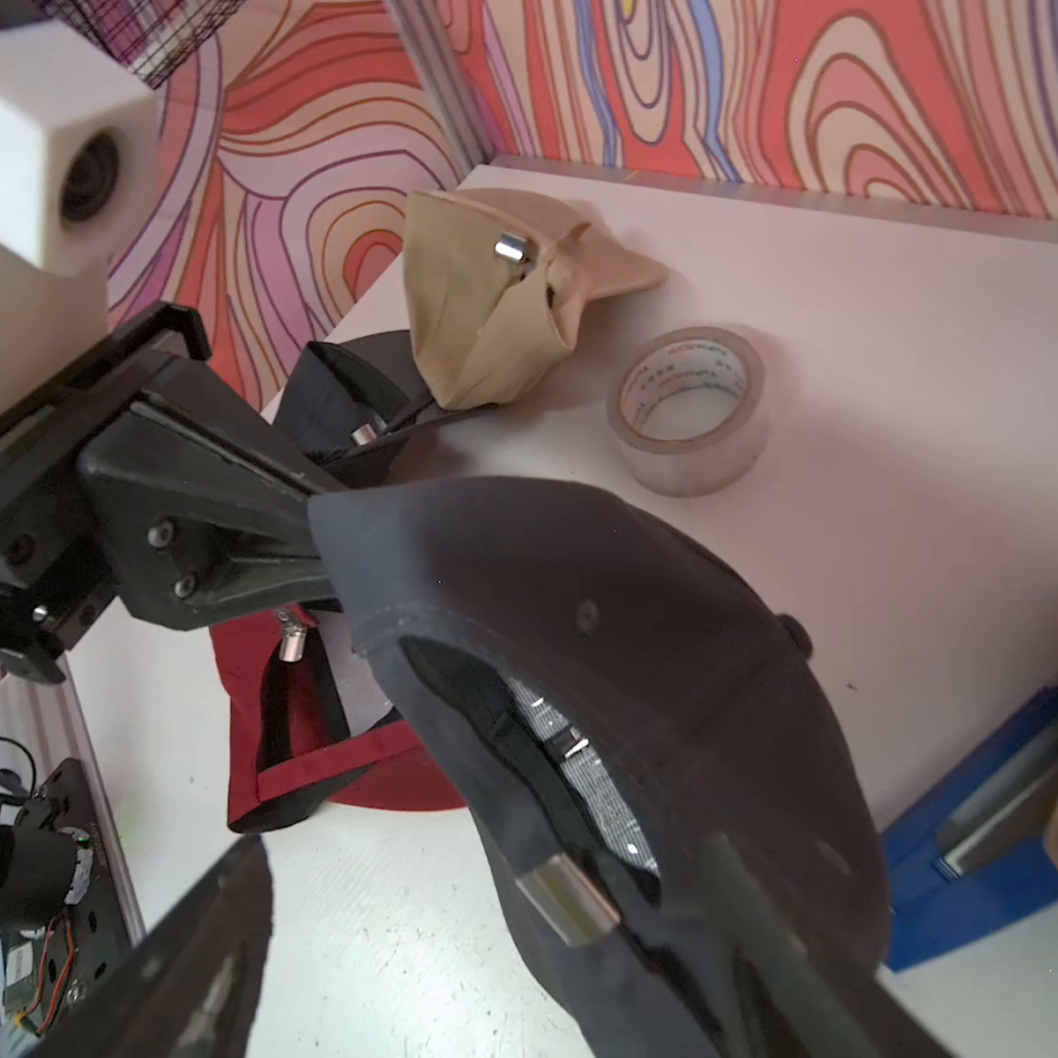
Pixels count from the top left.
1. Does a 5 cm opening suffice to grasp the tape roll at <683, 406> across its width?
No.
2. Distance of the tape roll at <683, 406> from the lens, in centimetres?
43.4 cm.
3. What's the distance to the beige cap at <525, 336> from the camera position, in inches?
15.9 in.
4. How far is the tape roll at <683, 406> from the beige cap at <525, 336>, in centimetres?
12.8 cm.
